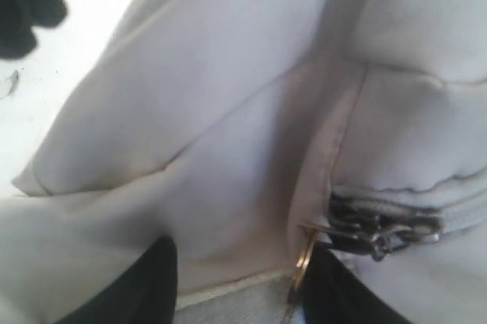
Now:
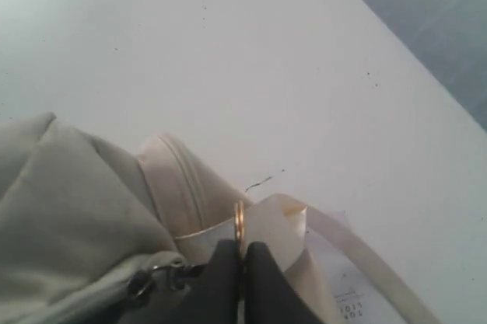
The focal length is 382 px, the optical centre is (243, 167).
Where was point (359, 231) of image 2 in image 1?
out of view
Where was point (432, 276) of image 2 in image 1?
out of view
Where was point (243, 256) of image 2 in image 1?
on the gripper
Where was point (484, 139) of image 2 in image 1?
out of view
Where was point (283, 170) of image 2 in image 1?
out of view
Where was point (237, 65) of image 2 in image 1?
out of view
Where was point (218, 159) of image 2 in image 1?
out of view
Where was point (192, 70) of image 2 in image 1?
out of view
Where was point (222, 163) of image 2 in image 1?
out of view
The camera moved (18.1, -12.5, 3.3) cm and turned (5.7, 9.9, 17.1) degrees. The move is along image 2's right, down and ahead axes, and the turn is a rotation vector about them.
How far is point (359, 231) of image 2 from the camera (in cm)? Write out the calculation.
Same point in image 1: out of view, so can't triangulate
Depth by eye ≈ 32.0 cm
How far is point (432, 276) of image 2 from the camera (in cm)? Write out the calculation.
Same point in image 1: out of view, so can't triangulate
Depth by eye ≈ 30.9 cm
